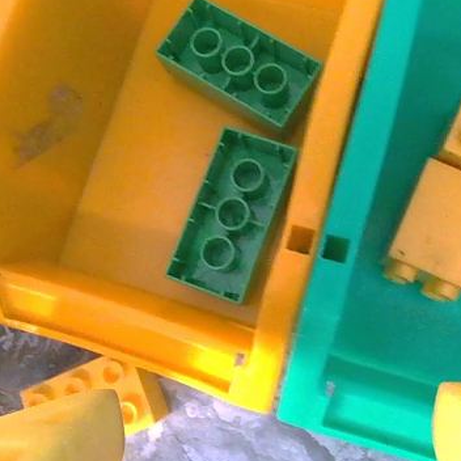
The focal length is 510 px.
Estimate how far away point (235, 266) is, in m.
0.197
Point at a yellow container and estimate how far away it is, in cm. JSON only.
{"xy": [63, 165], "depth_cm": 20.8}
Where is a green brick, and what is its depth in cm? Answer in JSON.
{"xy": [249, 172], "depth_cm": 20.4}
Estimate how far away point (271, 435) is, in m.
0.206
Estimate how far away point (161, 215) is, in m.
0.222
